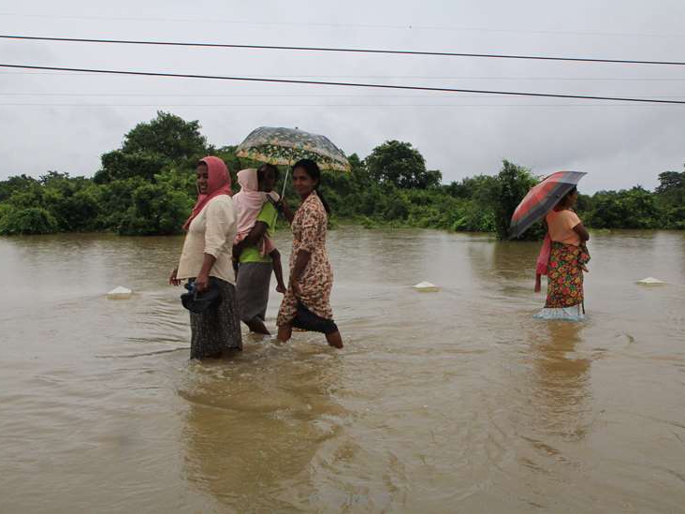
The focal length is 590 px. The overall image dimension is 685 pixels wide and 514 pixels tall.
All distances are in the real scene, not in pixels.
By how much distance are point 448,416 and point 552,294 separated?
361cm

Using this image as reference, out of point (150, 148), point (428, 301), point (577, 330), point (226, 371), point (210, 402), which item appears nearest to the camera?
point (210, 402)

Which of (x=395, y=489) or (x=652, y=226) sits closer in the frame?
(x=395, y=489)

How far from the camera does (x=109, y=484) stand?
8.90 feet

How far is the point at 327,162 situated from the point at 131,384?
2.75 meters

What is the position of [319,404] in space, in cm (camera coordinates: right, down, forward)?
(-15, 95, 378)

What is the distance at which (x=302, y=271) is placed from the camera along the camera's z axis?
4987mm

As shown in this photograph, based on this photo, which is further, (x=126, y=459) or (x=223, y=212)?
(x=223, y=212)

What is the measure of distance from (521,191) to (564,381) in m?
17.0

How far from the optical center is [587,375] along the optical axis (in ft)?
14.5

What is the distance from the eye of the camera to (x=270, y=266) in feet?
18.7

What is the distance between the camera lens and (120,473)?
282cm

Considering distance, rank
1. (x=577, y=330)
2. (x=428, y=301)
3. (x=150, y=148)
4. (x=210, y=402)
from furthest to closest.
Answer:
(x=150, y=148), (x=428, y=301), (x=577, y=330), (x=210, y=402)

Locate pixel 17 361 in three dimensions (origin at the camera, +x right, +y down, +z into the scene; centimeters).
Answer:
(-271, 87, 496)

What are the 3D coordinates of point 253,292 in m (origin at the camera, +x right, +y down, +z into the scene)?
(-0.84, 0.33, 5.56)

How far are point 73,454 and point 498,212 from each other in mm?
19412

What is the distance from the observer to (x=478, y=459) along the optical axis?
9.72 ft

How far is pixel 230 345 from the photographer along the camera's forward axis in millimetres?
4833

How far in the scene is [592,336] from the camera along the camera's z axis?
19.2 feet

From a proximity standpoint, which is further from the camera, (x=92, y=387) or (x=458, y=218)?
(x=458, y=218)

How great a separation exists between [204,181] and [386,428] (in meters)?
2.50

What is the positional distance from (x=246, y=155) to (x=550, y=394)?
11.8ft

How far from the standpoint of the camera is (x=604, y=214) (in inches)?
1203
